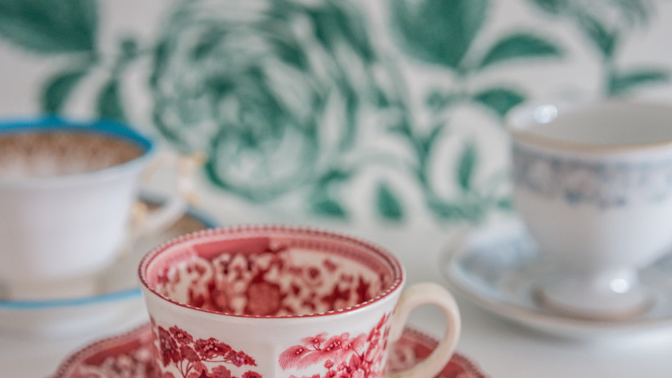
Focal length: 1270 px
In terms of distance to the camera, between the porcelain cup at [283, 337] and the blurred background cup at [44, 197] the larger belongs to the blurred background cup.
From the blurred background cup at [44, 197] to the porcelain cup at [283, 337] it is 14.7 cm.
